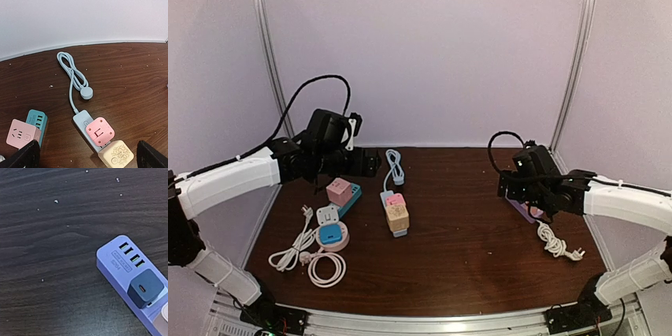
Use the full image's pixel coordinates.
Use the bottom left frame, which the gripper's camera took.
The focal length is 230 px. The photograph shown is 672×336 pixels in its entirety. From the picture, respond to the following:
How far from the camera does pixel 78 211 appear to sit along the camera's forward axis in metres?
0.357

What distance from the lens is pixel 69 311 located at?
0.284 meters

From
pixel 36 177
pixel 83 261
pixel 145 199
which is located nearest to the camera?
pixel 83 261

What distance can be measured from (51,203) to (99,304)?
0.596 feet

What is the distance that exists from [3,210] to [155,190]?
0.259 metres

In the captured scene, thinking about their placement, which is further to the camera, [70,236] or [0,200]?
[0,200]

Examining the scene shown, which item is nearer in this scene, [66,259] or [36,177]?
[66,259]

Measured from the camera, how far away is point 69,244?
0.329 m

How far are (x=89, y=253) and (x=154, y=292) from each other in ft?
0.403

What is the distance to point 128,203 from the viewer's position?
1.178ft

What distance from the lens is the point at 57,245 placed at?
33.0 cm

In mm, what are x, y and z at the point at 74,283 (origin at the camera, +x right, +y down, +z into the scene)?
(-13, 41, 301)

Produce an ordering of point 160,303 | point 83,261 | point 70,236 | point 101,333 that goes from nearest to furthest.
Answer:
point 160,303 < point 101,333 < point 83,261 < point 70,236

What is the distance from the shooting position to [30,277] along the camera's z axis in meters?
0.308

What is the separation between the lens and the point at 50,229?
344 millimetres

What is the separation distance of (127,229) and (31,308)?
0.176 m

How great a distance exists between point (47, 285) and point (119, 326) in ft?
0.352

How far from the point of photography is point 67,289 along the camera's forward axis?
0.978 feet

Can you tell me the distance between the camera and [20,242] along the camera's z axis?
337 millimetres

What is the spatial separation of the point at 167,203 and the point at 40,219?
0.206m

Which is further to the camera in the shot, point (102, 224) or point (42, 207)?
point (42, 207)

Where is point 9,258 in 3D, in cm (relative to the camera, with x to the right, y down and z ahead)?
(-10.7, 1.0, 32.5)

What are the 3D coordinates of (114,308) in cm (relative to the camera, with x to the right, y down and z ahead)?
(3.8, 7.0, 28.2)
